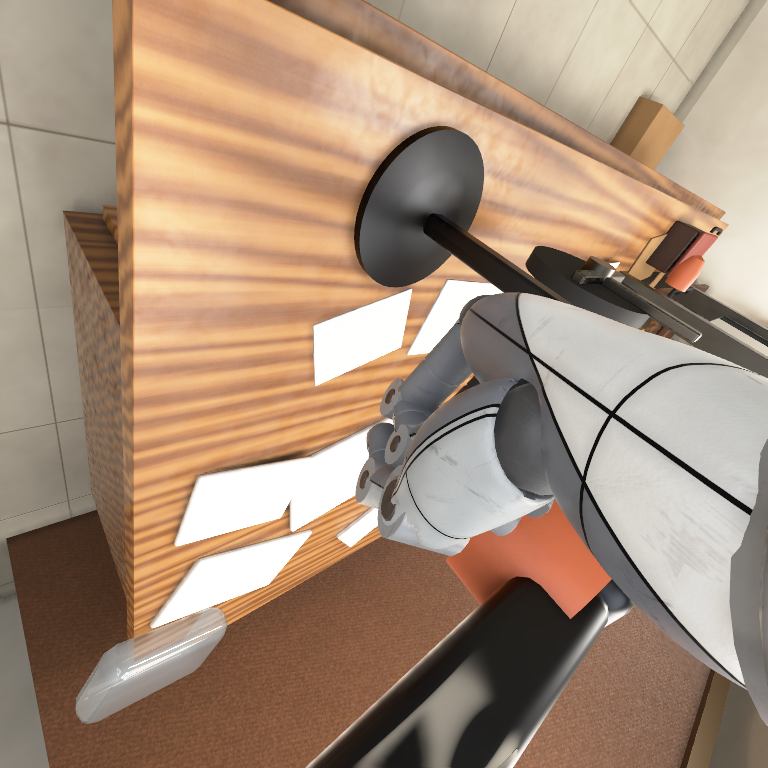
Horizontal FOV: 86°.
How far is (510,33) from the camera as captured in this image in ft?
4.702

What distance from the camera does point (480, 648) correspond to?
0.490 ft

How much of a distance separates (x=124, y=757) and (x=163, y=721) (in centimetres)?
12.0

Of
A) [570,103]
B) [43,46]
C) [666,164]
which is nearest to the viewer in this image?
[43,46]

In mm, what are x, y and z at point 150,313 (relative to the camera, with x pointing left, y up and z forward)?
(290, 88, 512)

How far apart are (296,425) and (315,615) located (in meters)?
1.248

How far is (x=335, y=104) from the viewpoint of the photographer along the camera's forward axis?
0.479 metres

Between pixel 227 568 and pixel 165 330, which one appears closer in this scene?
pixel 165 330

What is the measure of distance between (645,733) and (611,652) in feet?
1.063

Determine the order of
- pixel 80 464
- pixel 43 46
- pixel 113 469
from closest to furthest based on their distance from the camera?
pixel 43 46
pixel 113 469
pixel 80 464

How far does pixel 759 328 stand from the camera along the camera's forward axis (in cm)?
170.0

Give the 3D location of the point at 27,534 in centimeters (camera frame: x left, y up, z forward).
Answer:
(138.3, -58.4, 159.8)

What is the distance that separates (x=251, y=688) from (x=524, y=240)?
1724 millimetres

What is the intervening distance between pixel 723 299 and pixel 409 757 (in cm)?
318.3

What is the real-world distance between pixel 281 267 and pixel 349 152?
0.176m

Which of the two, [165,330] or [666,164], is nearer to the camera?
[165,330]

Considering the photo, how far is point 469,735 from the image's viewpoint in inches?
5.02

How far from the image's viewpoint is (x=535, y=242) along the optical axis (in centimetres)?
98.4

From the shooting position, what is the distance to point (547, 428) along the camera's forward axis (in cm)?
7.6

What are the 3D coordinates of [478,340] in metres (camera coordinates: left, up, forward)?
(-0.026, 0.012, 0.114)

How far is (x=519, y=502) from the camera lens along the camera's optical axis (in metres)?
0.088

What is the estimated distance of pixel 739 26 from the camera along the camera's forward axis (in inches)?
87.97

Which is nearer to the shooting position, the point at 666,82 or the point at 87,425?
the point at 87,425
